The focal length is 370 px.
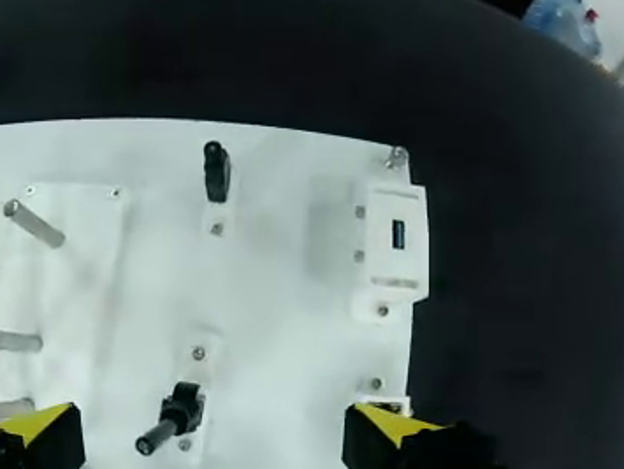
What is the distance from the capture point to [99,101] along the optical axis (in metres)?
0.18

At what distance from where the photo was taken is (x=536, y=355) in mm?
175

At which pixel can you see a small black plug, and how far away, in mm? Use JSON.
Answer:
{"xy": [215, 167], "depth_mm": 129}

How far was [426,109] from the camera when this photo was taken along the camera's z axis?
0.21 meters

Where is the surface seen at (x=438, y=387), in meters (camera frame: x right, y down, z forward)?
(0.064, 0.069, 0.160)

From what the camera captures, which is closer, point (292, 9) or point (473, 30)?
point (292, 9)

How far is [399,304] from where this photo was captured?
16.0 cm

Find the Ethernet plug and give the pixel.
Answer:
(169,418)

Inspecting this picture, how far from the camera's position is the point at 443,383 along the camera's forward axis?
0.16 metres

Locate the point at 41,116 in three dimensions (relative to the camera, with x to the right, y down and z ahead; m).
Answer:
(-0.158, -0.079, 0.175)

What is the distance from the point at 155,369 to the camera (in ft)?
0.45

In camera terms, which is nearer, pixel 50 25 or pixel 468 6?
pixel 50 25

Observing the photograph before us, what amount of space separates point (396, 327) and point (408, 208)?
52mm

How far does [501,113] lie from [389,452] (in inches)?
9.15

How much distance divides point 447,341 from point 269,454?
0.10 meters

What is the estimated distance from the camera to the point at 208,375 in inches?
5.49

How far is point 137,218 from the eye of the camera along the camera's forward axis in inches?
6.16

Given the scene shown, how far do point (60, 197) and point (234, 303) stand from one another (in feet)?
0.33

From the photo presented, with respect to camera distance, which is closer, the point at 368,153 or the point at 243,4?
the point at 368,153
